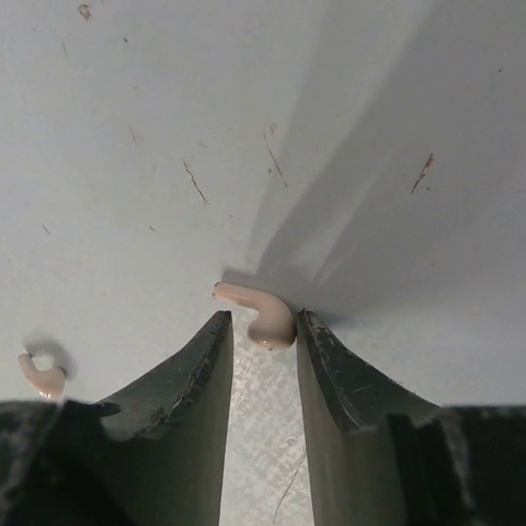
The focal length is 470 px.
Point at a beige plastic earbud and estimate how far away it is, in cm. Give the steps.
Pixel: (271, 331)
Endpoints: (236, 285), (288, 346)
Apparent size = √((288 − 236)² + (346 − 285)²) = 80 px
Real size ≈ 2.6 cm
Distance from the camera = focal length × real size / apparent size = 470 × 2.6 / 80 = 15.3 cm
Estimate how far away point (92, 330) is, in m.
0.206
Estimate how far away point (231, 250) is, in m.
0.151
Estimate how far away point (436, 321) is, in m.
0.131
